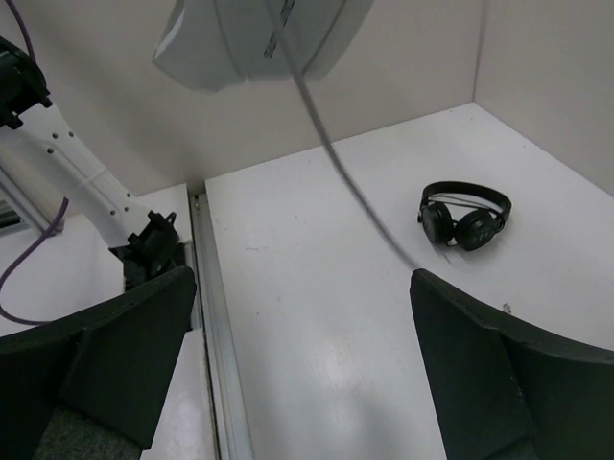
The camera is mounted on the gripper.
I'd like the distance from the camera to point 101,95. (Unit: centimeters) 68.7 centimeters
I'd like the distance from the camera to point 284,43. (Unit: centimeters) 19.0 centimeters
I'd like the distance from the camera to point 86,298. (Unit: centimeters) 65.3 centimeters
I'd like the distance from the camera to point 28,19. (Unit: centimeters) 58.3 centimeters
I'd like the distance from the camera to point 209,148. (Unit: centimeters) 82.3 centimeters
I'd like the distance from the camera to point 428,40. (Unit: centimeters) 82.5 centimeters
